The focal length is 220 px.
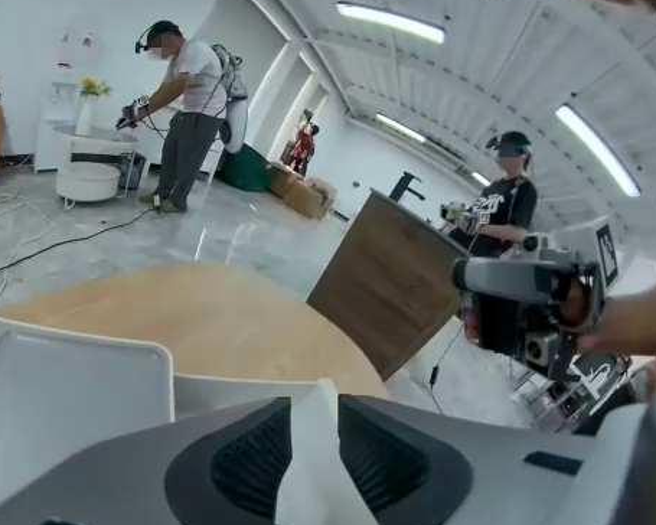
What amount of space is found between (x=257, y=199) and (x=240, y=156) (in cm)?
67.6

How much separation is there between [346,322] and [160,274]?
0.657m

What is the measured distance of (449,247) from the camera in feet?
2.158

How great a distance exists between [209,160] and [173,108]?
835mm

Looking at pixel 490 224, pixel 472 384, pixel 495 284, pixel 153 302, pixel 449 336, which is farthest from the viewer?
pixel 449 336

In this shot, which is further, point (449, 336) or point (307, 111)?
point (307, 111)

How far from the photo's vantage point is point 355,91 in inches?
163.70

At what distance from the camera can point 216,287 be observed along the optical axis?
37.6 cm

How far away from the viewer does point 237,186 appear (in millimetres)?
3084

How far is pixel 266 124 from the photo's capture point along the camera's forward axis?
363.4 centimetres

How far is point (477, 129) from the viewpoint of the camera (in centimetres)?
312.1

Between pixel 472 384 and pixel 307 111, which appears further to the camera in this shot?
pixel 307 111

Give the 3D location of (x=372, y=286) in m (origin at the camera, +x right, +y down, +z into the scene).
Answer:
(0.160, 0.083, 0.767)

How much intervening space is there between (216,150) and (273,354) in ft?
9.658

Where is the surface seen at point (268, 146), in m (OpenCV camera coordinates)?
(-1.139, -2.343, 4.059)

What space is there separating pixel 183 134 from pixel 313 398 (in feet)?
5.770

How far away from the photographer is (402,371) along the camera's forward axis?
3.979 feet

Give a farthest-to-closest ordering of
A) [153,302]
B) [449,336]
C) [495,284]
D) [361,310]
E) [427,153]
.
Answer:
[427,153] > [449,336] > [361,310] > [153,302] > [495,284]

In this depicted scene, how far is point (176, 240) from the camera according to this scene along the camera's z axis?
1215mm

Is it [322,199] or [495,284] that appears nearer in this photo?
[495,284]

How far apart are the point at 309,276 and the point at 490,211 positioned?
133.6 cm

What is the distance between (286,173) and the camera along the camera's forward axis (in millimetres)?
3788

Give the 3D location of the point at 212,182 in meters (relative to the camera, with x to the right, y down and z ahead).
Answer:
(-1.571, -1.148, 2.742)
